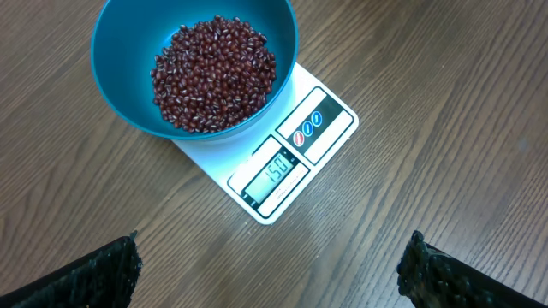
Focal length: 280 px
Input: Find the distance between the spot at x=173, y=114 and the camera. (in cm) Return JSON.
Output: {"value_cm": 26.4}
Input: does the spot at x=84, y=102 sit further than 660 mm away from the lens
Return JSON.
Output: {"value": false}
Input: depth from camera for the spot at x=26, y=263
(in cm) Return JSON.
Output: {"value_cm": 28.6}
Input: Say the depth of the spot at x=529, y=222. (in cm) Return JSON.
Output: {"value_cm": 28.3}
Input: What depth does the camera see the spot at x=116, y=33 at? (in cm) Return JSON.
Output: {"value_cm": 24.2}
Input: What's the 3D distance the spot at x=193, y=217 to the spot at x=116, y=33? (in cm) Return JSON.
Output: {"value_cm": 18.7}
